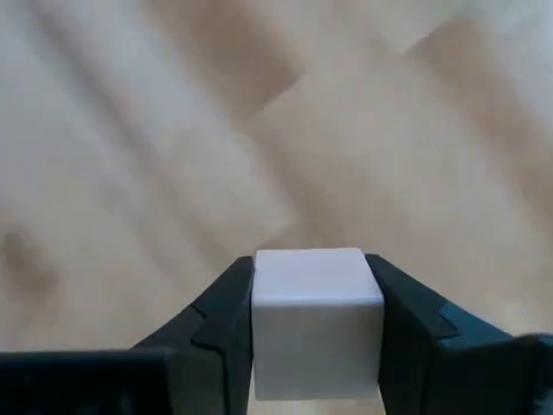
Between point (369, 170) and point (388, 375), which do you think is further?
point (369, 170)

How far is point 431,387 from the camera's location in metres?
0.06

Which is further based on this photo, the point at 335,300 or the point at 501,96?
the point at 501,96

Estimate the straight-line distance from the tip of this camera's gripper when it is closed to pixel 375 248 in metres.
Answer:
0.07

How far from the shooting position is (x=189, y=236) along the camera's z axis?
0.17m

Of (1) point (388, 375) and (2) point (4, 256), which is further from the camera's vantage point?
(2) point (4, 256)

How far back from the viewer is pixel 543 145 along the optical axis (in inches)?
6.95

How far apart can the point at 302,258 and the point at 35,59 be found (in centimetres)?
15.5

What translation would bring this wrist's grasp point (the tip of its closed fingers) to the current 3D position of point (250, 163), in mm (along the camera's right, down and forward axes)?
(-21, -39, 60)

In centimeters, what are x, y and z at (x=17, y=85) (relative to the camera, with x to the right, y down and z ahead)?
(-11.6, -5.5, 16.5)

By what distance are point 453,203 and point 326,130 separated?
68 millimetres

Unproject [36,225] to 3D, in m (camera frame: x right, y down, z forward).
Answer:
(-0.107, 0.008, 0.163)

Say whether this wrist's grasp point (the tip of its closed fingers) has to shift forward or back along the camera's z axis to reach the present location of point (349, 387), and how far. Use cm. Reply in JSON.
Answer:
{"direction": "back", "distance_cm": 2.1}

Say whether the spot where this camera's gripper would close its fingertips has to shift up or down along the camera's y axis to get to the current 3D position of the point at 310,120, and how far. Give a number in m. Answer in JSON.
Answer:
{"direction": "up", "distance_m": 0.058}

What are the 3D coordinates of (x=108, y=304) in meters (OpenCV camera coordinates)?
(-0.074, 0.043, 0.163)

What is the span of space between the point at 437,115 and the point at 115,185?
0.15 metres

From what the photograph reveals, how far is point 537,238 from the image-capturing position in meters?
0.17

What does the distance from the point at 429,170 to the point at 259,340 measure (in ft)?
0.41

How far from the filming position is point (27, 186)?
16.3cm

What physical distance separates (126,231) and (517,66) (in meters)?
0.20

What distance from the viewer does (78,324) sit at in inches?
6.39

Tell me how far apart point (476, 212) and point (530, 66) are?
0.246ft

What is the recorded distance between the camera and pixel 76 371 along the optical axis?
1.38 inches

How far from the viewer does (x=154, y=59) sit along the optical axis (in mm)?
168

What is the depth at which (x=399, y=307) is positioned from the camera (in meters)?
0.07
